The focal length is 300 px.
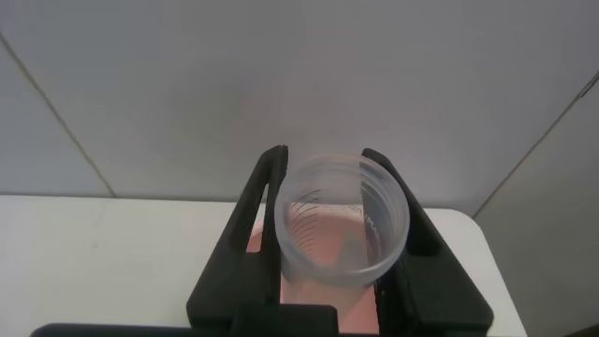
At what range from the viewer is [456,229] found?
1.013 ft

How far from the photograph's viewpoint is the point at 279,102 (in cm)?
22.8

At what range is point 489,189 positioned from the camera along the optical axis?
0.30 meters

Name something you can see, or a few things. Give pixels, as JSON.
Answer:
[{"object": "emptied clear test tube", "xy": [342, 220]}]

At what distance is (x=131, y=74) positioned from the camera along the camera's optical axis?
0.21 metres

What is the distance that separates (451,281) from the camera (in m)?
0.07

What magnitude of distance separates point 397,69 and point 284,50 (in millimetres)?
77

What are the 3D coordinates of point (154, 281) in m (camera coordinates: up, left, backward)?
(-0.095, 0.124, -0.263)

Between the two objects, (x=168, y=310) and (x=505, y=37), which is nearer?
(x=505, y=37)

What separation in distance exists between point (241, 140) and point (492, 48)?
192 mm

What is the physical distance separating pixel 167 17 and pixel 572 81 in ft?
0.91

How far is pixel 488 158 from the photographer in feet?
0.89

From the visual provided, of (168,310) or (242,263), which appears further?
(168,310)

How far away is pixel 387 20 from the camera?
0.596 ft

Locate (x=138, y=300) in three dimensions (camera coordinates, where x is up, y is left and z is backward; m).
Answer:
(-0.108, 0.133, -0.252)

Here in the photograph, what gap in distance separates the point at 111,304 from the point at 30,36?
0.20 metres

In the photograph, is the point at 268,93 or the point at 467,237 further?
the point at 467,237

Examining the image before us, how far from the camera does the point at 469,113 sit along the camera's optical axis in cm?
23.5
